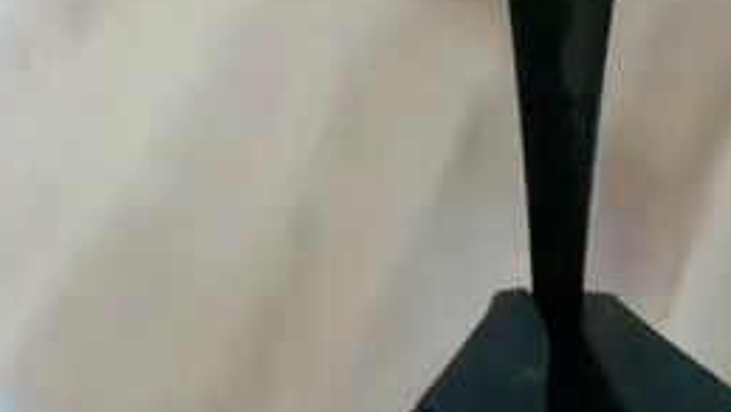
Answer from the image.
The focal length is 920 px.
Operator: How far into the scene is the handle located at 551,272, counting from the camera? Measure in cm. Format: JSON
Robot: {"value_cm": 9.5}
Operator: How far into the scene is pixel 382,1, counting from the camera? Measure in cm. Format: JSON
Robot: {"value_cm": 32.0}
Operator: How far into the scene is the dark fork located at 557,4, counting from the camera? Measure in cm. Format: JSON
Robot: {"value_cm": 7.9}
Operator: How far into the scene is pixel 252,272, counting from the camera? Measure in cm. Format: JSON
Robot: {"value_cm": 29.1}
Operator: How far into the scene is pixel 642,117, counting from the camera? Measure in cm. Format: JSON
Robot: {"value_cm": 30.4}
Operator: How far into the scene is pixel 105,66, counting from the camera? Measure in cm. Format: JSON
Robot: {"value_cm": 31.3}
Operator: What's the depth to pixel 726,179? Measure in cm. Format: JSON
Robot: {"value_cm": 29.7}
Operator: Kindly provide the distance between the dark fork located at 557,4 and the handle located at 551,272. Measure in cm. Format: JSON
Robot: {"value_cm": 3.0}
